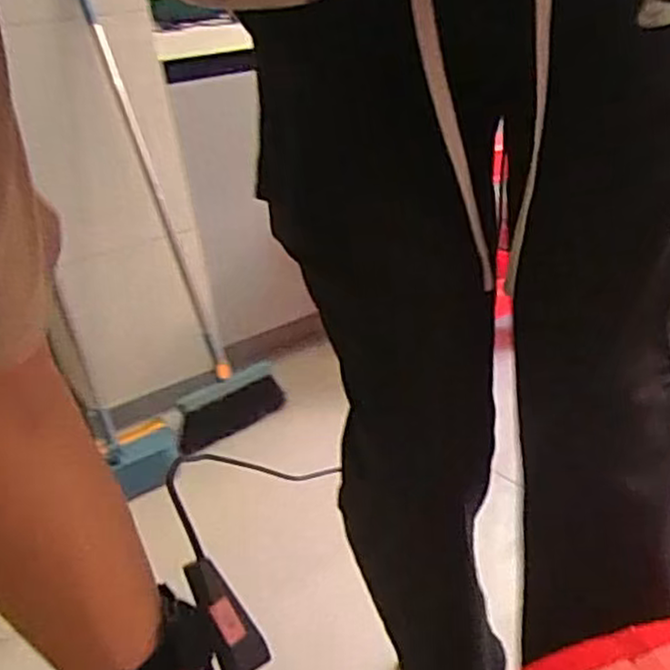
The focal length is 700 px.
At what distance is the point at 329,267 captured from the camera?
0.535 meters

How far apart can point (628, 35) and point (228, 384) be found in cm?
117.7

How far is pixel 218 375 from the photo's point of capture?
4.919 ft

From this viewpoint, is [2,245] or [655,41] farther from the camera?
[655,41]

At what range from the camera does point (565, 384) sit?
51.0 centimetres

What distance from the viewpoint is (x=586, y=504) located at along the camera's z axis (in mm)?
512

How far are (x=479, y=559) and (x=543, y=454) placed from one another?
0.107 m

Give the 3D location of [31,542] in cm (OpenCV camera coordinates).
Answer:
(-14.2, 9.7, 32.7)

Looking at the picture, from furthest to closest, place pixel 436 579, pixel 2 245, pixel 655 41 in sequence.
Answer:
pixel 436 579, pixel 655 41, pixel 2 245

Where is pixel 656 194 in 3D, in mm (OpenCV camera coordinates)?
(202, -88, 441)

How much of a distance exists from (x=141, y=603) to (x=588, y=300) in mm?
353

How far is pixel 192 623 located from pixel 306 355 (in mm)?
1260

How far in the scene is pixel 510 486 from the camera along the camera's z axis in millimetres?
550

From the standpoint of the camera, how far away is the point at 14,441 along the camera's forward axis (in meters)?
0.333

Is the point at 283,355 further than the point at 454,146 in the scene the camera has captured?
Yes

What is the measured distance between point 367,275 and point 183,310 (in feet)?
3.207

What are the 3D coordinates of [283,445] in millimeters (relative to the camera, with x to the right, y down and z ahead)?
(-114, 248, 1549)

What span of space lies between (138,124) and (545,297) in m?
1.064

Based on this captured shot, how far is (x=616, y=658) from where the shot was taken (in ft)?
1.294

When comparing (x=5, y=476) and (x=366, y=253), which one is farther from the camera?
(x=366, y=253)

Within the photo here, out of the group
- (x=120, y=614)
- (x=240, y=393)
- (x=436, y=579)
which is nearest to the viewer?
(x=120, y=614)

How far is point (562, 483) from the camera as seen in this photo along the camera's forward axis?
1.728 feet

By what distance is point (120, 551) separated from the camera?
1.212ft
